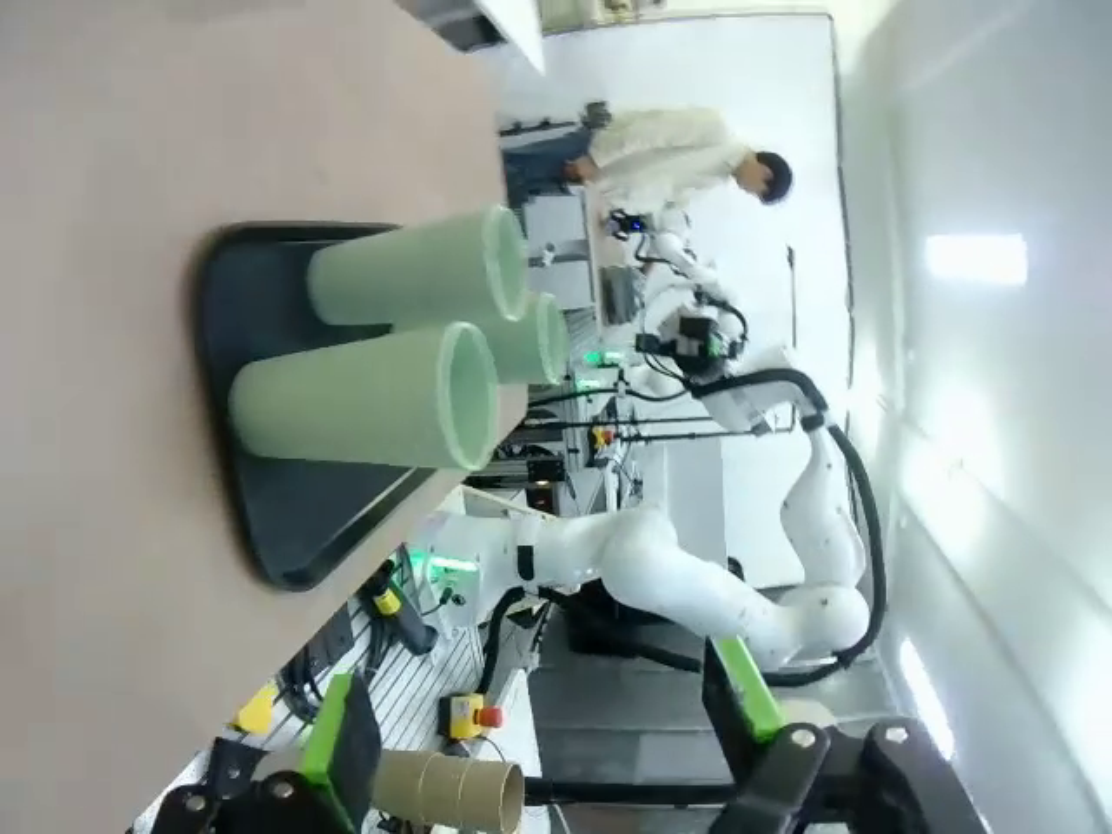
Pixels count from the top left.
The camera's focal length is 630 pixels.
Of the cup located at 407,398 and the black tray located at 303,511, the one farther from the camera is the black tray.
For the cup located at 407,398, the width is 0.068 m.
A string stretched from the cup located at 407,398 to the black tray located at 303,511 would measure 0.178 m.
